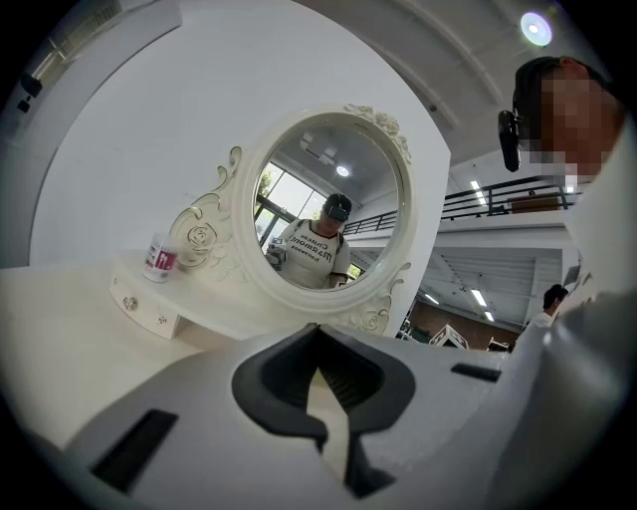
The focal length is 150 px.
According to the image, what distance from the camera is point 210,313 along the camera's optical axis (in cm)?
22.5

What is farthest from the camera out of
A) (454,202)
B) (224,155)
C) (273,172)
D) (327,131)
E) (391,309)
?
(454,202)

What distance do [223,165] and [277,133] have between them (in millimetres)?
156

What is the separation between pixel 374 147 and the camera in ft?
1.51

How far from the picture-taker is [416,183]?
18.66 inches

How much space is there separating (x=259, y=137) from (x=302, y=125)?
0.13 meters

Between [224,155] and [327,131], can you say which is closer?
[224,155]

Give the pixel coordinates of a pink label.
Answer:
[160,260]

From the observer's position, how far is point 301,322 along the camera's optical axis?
0.36m

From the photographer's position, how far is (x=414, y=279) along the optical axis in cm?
52.7

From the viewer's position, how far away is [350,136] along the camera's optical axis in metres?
0.44

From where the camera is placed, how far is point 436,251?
2760 millimetres

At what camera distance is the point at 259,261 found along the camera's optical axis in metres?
0.33

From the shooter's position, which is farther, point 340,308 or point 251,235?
point 340,308

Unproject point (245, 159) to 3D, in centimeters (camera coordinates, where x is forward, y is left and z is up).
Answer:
(29.8, 17.0, 21.6)

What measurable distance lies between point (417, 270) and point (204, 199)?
72.6cm

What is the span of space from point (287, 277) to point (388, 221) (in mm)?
386

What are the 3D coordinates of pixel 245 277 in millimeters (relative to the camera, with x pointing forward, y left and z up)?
(322, 168, -59)
